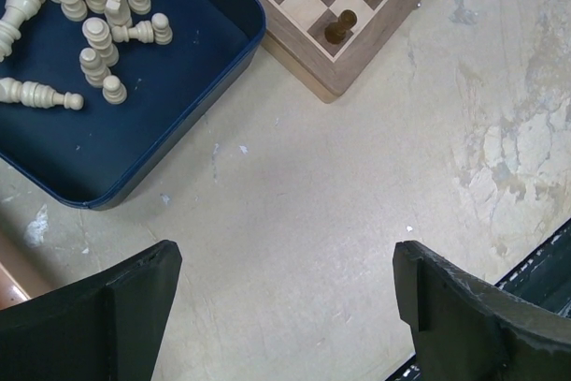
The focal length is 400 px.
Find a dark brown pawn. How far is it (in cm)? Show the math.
Pixel: (337, 28)
Opposite edges: (327, 40), (354, 13)
Apparent size = √((354 − 327)² + (40 − 13)²) = 38 px
True size ≈ 3.2 cm
Distance from the camera = focal length × true size ÷ apparent size = 400 × 3.2 ÷ 38 = 33.7 cm
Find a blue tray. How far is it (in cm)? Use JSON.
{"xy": [84, 152], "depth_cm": 28.4}
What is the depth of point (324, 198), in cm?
34.3
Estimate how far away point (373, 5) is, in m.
0.349
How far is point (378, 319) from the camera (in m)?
0.348
